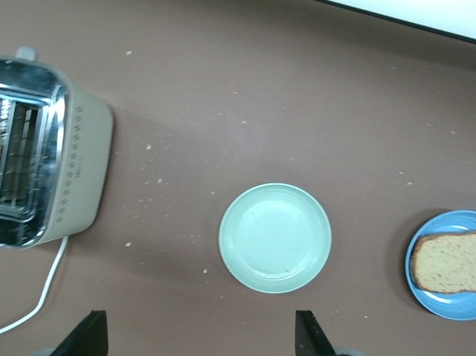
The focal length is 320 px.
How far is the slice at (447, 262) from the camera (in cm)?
57.1
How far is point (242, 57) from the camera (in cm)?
58.4
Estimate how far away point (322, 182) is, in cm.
58.9
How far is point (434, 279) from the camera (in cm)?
56.8
